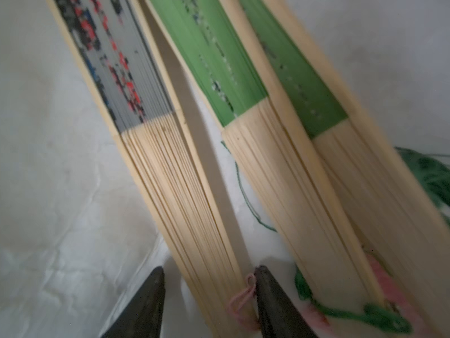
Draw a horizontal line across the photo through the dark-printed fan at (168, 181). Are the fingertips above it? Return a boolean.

false

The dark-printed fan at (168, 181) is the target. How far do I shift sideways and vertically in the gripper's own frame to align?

left: 0.7 inches; up: 1.9 inches

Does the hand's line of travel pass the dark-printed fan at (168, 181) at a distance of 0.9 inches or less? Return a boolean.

false

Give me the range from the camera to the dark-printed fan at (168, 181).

roughly 3.2 inches

